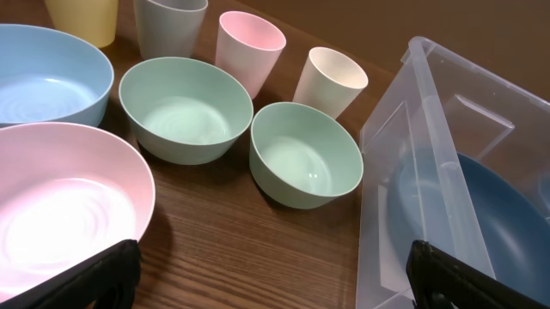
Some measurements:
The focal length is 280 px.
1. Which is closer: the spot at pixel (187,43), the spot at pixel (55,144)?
the spot at pixel (55,144)
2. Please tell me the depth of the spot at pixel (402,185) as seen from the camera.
8.5 in
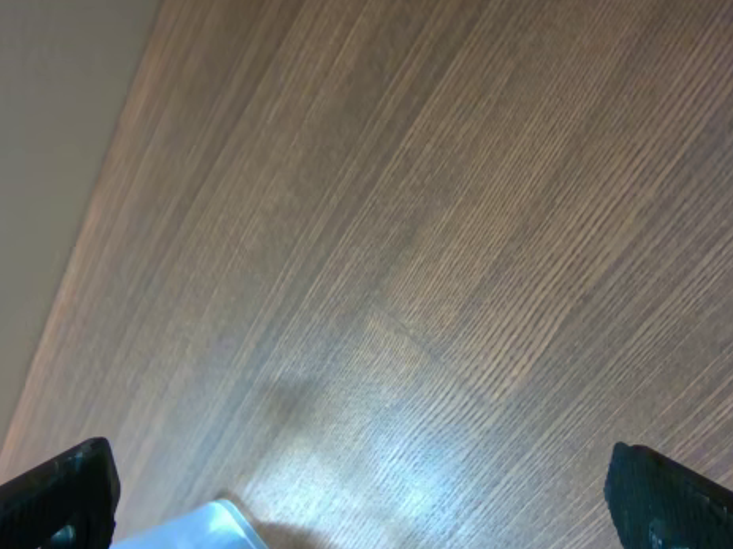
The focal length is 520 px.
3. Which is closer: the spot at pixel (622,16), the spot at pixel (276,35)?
the spot at pixel (622,16)
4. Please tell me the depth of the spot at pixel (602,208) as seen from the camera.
10.5 in
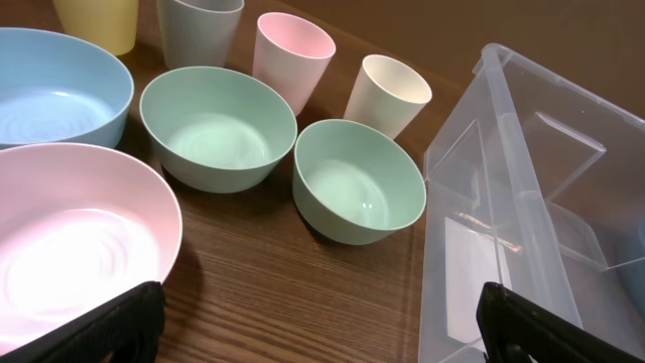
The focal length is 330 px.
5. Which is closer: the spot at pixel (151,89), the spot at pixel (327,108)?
the spot at pixel (151,89)
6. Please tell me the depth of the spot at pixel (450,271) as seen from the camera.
11.4 in
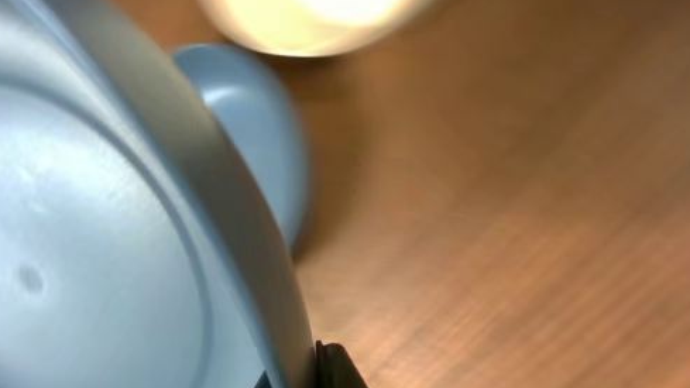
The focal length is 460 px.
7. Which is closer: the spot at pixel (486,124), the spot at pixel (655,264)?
the spot at pixel (655,264)
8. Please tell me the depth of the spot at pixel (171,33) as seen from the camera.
16.4 in
